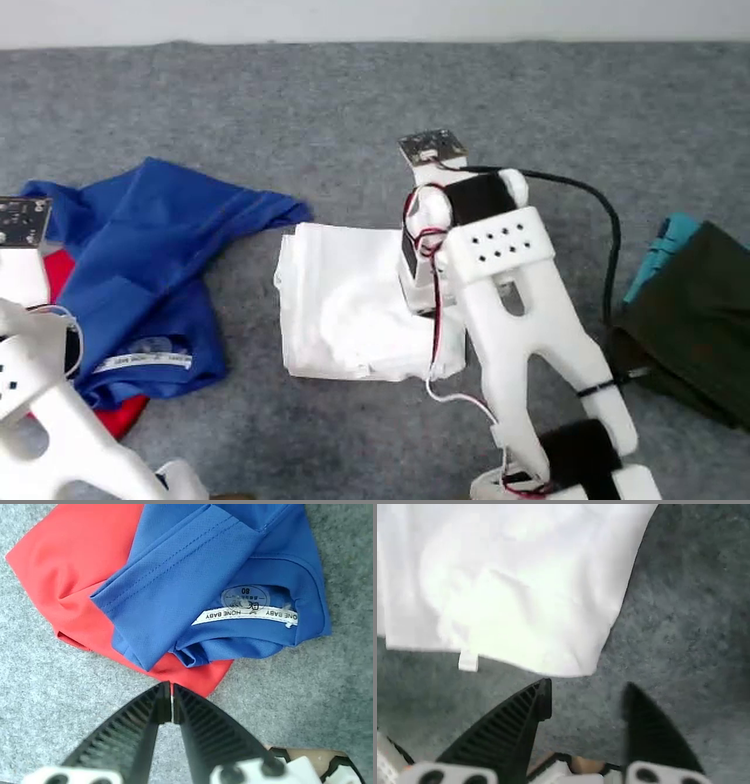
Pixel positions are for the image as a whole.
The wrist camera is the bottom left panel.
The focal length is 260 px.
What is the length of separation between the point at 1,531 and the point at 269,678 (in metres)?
0.276

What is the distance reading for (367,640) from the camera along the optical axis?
0.690ft

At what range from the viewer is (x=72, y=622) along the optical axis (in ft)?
0.680

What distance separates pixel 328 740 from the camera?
0.228 metres

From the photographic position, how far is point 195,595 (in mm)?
185

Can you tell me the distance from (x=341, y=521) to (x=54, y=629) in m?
0.243

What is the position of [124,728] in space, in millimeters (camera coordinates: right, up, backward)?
(-22, -31, -96)

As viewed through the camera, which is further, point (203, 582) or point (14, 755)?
point (14, 755)

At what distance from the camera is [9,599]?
0.832 ft

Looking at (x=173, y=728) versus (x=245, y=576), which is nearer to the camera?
(x=245, y=576)

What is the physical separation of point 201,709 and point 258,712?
13.8 cm

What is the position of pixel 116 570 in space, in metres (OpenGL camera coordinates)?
(-0.052, 0.055, -0.196)

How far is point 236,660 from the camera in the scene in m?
0.228

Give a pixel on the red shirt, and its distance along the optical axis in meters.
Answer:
(76, 568), 0.204 meters

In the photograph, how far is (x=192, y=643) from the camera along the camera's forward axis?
0.207m

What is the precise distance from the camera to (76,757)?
0.267 ft

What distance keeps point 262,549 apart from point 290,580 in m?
0.030
